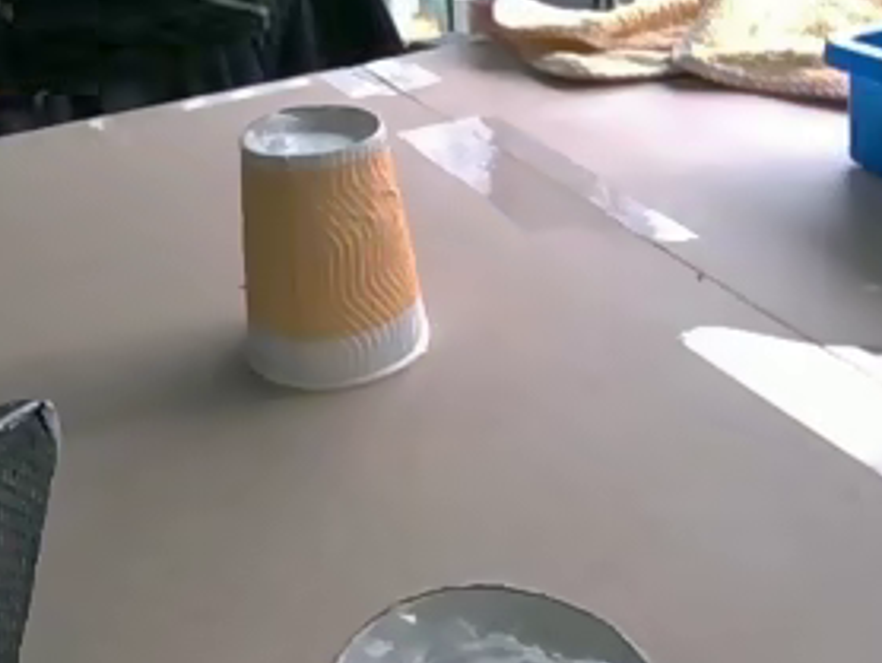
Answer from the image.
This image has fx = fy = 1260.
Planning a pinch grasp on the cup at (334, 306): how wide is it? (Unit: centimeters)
5.8cm.
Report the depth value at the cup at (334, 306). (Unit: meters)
0.440m.
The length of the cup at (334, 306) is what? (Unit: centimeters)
10.2cm.
